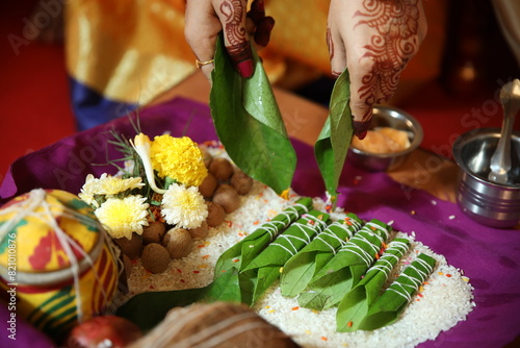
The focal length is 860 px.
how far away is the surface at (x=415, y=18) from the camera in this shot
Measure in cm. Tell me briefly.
Looks like 82.7 centimetres.
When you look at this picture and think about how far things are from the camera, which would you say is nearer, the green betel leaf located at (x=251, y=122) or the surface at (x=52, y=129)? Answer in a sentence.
It looks like the green betel leaf located at (x=251, y=122) is nearer.
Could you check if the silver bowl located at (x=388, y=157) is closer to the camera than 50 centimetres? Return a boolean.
false
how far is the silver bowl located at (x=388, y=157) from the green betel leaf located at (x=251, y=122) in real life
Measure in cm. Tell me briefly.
Looks like 18.5 centimetres.
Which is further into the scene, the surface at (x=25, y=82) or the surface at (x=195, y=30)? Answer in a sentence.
The surface at (x=25, y=82) is the more distant one.
